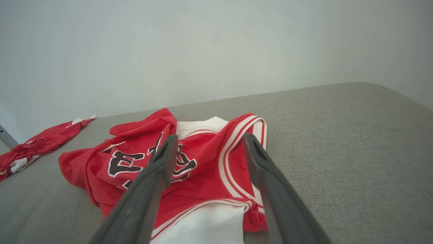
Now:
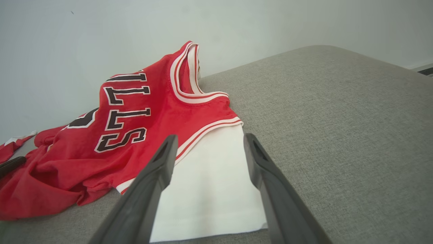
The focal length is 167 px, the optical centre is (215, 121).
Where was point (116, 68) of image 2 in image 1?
[172, 74]
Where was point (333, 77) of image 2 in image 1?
[380, 123]
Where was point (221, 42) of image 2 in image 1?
[269, 64]
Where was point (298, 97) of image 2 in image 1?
[342, 136]
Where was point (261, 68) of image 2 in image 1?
[306, 98]
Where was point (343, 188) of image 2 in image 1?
[371, 230]
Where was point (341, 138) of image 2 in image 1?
[378, 185]
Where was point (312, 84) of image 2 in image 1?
[357, 126]
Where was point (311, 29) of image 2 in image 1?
[364, 64]
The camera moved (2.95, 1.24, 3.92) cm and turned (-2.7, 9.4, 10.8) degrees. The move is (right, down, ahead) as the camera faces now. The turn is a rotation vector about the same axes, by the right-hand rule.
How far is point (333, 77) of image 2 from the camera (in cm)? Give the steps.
In image 1: (380, 123)
Lens distortion: too large to triangulate
Estimated depth ~ 25.7 cm
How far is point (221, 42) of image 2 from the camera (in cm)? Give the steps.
In image 1: (269, 64)
Lens distortion: small
Corrected for the turn = (269, 64) rotated by (2.7, -9.4, -10.8) degrees = (229, 51)
Shift in y = 51 - 42 = 9 px, too small to triangulate
Estimated depth ~ 51.4 cm
